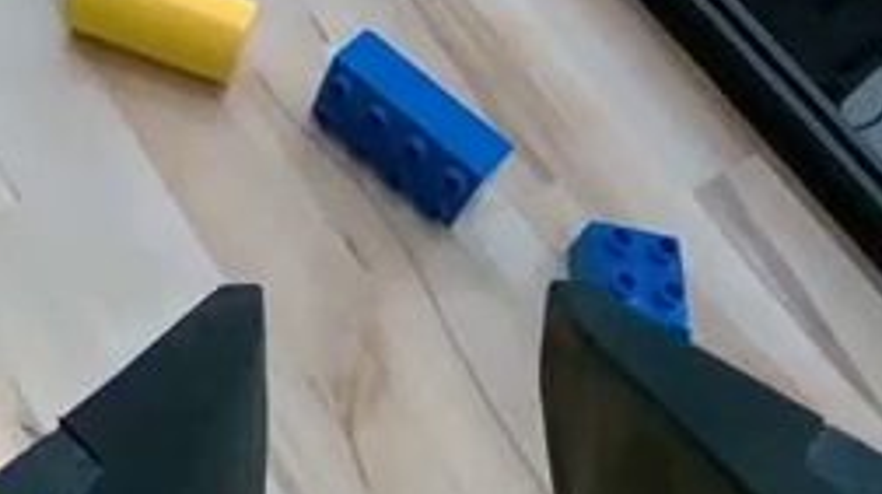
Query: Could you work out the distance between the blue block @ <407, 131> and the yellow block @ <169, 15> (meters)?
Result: 0.088 m.
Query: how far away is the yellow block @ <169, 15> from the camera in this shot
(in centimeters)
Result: 37.9 cm.
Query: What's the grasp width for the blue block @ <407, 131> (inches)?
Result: 1.4 in.
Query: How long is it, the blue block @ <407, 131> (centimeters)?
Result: 6.2 cm.
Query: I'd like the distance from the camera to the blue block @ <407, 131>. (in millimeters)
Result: 373 mm.
